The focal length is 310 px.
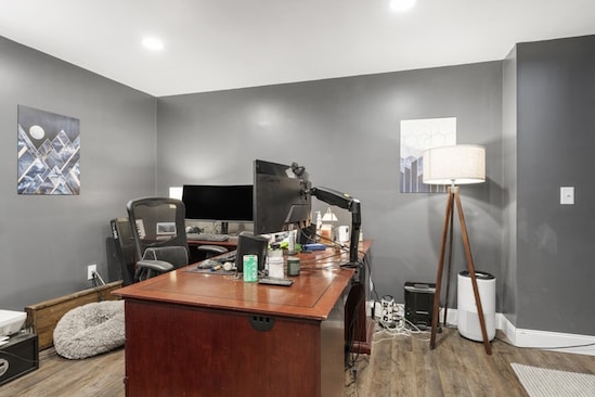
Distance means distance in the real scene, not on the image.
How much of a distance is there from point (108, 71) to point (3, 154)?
1.19 meters

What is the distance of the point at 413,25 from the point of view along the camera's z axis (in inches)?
88.0

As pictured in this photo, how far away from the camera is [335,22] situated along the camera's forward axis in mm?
2210

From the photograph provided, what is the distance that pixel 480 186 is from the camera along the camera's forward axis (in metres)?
2.82

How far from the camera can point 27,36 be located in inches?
96.7

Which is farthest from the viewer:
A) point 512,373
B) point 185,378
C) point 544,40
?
point 544,40

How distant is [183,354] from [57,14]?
7.80ft

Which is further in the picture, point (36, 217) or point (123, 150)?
point (123, 150)

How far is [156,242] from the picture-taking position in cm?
209

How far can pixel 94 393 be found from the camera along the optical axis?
1882 millimetres

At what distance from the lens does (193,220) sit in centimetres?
354

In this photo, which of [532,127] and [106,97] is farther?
[106,97]

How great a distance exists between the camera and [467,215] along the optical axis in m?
2.84

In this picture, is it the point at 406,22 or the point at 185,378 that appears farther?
the point at 406,22

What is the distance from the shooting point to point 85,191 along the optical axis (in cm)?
306

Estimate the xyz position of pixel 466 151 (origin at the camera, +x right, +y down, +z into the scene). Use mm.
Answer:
(1272, -352, 2319)

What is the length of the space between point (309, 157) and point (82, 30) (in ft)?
6.97

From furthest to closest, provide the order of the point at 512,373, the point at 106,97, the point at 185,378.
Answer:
1. the point at 106,97
2. the point at 512,373
3. the point at 185,378

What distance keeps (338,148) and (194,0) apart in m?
1.79

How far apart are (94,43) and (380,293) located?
3.29 metres

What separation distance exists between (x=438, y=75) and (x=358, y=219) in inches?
77.1

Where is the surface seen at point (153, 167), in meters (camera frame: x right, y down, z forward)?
(-1.77, -0.38, 3.90)

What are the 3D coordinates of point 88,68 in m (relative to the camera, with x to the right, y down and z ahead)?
(-1.99, -1.23, 3.07)
